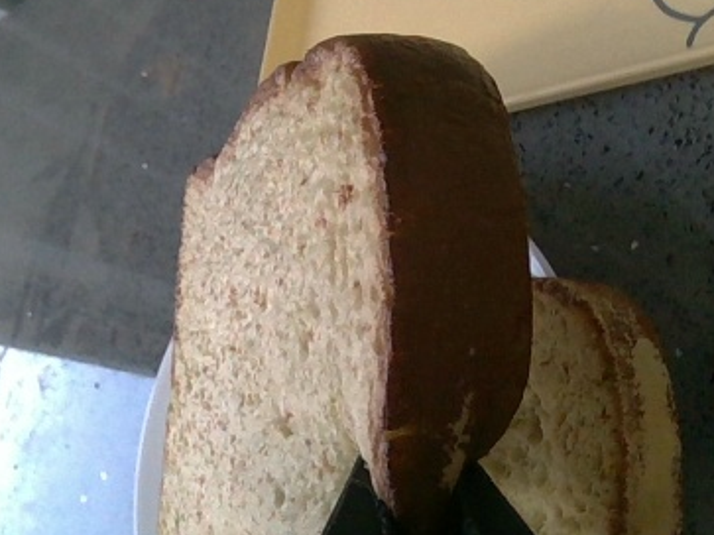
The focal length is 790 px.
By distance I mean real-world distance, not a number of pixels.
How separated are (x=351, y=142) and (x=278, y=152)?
0.114ft

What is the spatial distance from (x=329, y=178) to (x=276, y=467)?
51 millimetres

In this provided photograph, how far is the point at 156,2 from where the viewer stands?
519mm

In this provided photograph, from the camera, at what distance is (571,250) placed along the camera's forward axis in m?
0.247

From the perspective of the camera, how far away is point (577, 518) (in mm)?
157

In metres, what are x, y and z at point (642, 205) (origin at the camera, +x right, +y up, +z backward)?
(0.085, 0.018, -0.235)

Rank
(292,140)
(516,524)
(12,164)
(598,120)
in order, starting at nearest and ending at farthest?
(516,524)
(292,140)
(598,120)
(12,164)

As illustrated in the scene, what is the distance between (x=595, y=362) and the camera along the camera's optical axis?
0.165 meters

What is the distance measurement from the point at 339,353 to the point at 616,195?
16.5 centimetres

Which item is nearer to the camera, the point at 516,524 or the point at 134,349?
the point at 516,524

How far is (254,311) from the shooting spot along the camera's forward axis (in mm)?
145

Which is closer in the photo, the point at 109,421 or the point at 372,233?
the point at 372,233

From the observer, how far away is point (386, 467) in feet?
0.272

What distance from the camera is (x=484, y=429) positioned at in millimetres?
90

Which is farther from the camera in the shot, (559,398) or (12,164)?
(12,164)

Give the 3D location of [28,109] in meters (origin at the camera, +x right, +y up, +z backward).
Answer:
(-0.260, 0.125, -0.620)

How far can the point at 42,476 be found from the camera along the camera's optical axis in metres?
0.447

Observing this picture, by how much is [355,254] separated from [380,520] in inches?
1.32

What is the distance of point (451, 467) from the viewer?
0.086 m

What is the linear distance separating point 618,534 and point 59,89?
0.549 metres

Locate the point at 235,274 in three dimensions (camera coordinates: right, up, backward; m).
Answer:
(-0.024, -0.001, -0.157)

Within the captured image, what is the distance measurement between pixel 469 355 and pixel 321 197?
3.8cm

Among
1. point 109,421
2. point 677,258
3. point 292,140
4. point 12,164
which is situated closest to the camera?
point 292,140
